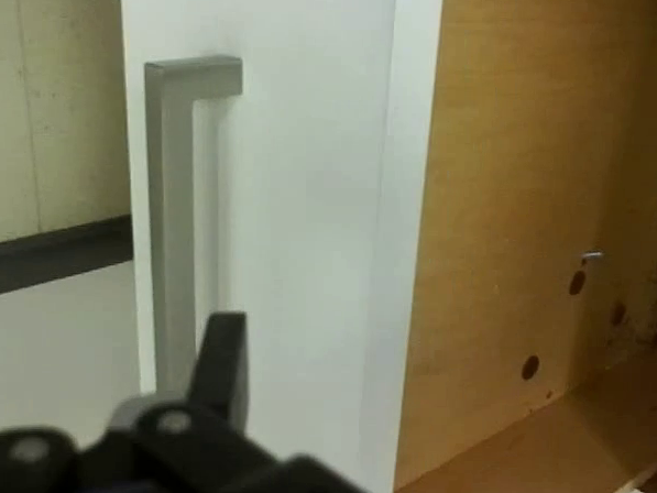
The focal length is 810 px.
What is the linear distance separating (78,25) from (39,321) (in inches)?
16.24

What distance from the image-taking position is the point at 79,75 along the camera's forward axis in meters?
1.14

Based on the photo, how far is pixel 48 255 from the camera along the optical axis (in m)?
1.15

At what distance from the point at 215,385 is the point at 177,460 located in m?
0.02

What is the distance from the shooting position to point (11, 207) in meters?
1.14

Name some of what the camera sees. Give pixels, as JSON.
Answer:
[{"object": "grey bar handle", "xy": [172, 227]}]

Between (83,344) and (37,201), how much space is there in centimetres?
28.8

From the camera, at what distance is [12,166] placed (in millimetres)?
1117

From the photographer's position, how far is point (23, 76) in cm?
108.5

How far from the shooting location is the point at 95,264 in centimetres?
114.5

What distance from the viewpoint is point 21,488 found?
9.9 cm

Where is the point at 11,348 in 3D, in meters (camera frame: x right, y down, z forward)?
(-0.380, 0.122, 0.960)

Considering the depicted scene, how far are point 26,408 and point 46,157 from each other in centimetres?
41.9

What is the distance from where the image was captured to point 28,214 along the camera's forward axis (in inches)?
45.38

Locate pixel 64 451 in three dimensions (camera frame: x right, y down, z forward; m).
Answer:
(-0.035, 0.027, 0.107)
